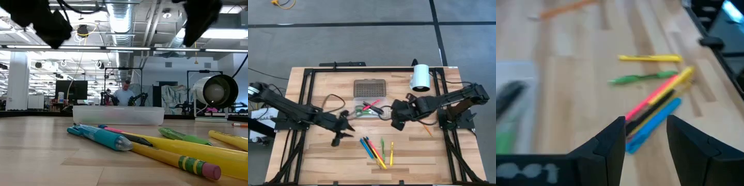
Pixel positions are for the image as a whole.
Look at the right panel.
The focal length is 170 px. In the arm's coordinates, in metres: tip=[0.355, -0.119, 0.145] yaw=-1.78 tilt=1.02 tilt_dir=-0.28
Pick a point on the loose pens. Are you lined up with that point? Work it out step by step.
Loose pens: pixel (652, 105)
Where the gripper would land, going straight down: (627, 177)
Offset right in the image ≈ 0.041 m
Offset up in the image ≈ 0.114 m
Image right, in the arm's axes = (cos(yaw), sin(yaw)) = (cos(-1.78), sin(-1.78)) = (-0.208, -0.978)
Image up, in the arm's axes = (-sin(yaw), cos(yaw)) = (0.978, -0.208)
Move = offset right × image right + offset up × image up = 0.041 × (-0.208, -0.978) + 0.114 × (0.978, -0.208) = (0.103, -0.064) m
Target = tip + move = (0.355, -0.119) + (0.103, -0.064) = (0.458, -0.183) m
Distance to move = √(0.103² + (-0.064)²) = 0.121 m
Lined up (within 0.02 m)? 0.121 ≥ 0.02, so no
